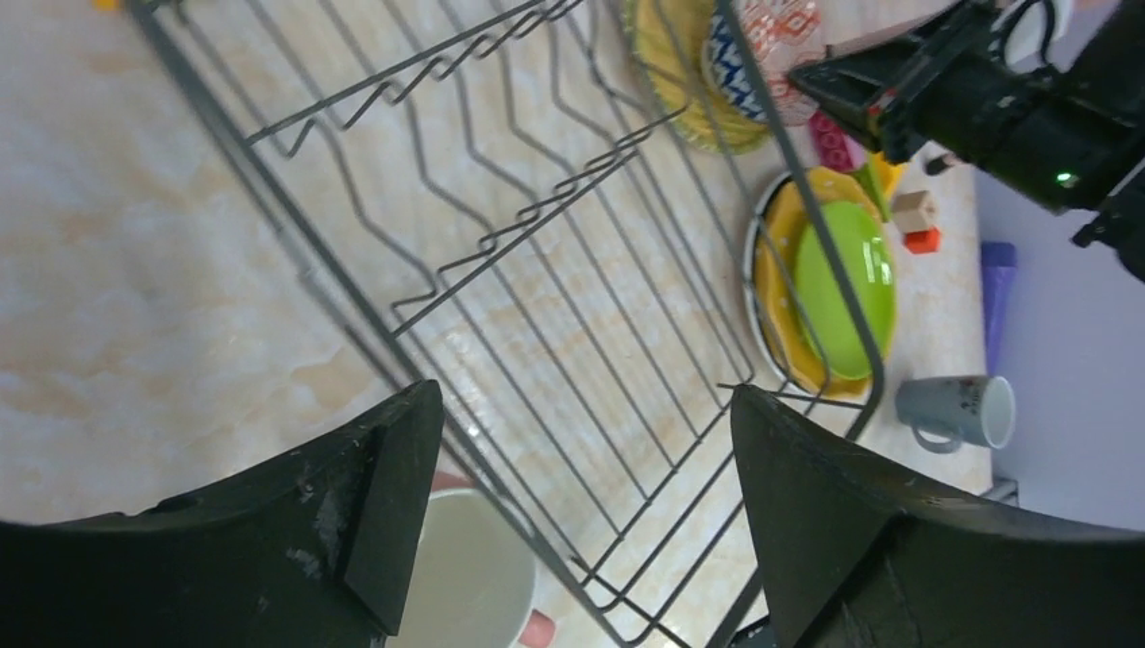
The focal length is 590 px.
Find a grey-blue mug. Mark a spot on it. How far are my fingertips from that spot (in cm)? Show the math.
Where the fingertips would meet: pixel (582, 400), depth ≈ 14.9 cm
Grey-blue mug: pixel (951, 412), depth ≈ 55.8 cm
Ahead = object depth - fingertip depth = 55.8 - 14.9 = 40.9 cm
Right of the fingertips ≈ 35.6 cm
Down from the fingertips ≈ 6.6 cm
Distance = sqrt(ahead^2 + right^2 + down^2) = sqrt(40.9^2 + 35.6^2 + 6.6^2) = 54.6 cm
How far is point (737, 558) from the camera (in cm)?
47.0
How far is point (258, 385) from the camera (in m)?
0.281
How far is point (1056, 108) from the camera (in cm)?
33.6
